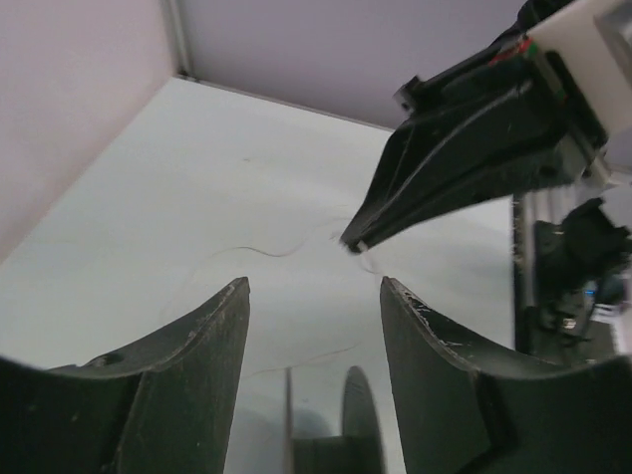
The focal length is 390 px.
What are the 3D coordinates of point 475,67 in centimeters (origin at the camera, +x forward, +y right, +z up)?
(18.0, 7.5, 8.0)

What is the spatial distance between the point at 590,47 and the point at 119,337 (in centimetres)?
52.1

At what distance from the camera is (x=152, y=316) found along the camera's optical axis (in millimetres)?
498

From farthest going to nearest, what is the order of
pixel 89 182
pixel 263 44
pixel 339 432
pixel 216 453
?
pixel 263 44
pixel 89 182
pixel 339 432
pixel 216 453

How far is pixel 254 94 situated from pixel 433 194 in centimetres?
75.4

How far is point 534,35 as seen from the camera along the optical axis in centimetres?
15.2

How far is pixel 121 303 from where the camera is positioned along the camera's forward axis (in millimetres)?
505

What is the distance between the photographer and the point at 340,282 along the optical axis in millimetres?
553

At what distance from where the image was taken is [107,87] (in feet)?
2.11

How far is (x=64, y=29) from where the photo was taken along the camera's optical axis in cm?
53.7

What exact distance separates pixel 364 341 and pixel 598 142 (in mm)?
385

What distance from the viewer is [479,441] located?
0.06 m

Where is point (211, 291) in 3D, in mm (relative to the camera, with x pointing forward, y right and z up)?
(527, -142, -72)

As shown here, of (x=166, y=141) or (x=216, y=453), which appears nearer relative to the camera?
(x=216, y=453)

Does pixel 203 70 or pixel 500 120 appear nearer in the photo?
pixel 500 120

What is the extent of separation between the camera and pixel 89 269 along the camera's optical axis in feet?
1.73

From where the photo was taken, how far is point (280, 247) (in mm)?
578

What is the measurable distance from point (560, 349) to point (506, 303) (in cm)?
8.8

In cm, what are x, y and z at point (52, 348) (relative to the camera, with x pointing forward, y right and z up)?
(46.2, -31.7, -13.3)

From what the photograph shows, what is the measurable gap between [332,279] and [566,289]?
0.34 meters

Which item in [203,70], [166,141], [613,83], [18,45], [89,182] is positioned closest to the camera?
[613,83]

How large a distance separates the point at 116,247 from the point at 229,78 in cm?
48.2
